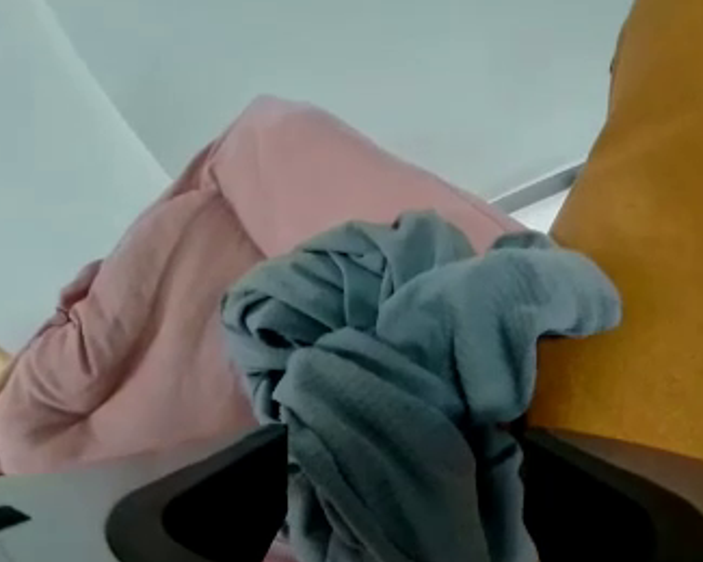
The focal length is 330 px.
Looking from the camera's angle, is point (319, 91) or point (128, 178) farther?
point (128, 178)

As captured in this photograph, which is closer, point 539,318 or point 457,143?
point 539,318

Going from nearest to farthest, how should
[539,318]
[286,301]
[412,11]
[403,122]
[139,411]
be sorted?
[539,318]
[286,301]
[139,411]
[412,11]
[403,122]

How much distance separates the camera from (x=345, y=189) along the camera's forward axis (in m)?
0.265

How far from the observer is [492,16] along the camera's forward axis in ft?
1.289

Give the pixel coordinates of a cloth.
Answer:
(403, 383)

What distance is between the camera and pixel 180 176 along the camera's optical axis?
1.081 feet

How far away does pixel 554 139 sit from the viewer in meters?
0.526

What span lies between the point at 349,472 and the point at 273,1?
0.576 metres

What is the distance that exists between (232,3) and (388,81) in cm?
27.4

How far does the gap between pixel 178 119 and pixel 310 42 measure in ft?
0.880

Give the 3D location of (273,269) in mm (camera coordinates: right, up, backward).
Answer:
(-39, 6, -163)

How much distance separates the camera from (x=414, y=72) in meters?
0.465

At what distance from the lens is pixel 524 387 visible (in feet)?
0.326

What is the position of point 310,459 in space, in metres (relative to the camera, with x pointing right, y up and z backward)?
(-0.016, -0.064, -0.112)

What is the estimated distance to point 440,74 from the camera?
465 mm

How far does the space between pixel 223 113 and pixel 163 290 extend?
0.378 meters

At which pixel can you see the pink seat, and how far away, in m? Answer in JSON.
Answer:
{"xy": [135, 318], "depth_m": 0.270}

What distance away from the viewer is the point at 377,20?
41.4 centimetres
